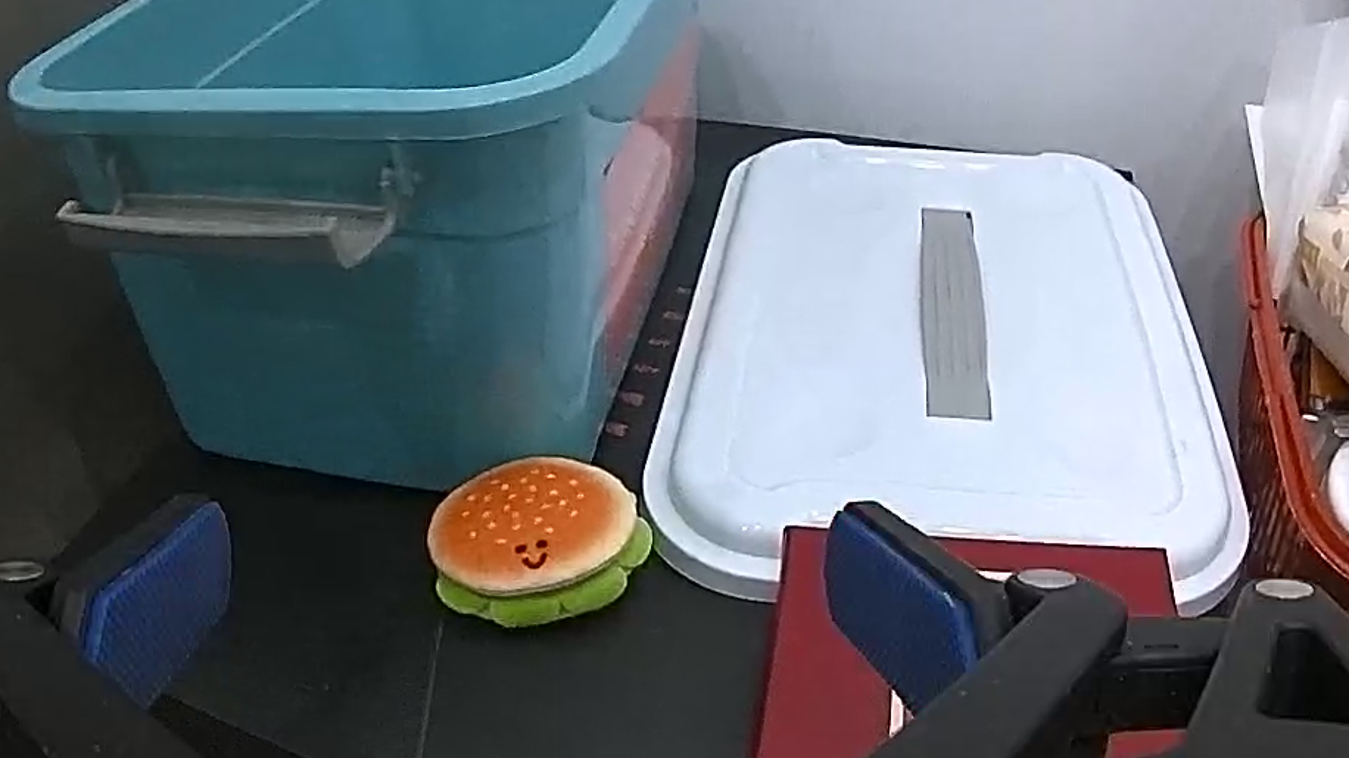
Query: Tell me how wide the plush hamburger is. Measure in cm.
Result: About 5.8 cm
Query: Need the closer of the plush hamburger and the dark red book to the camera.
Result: The dark red book
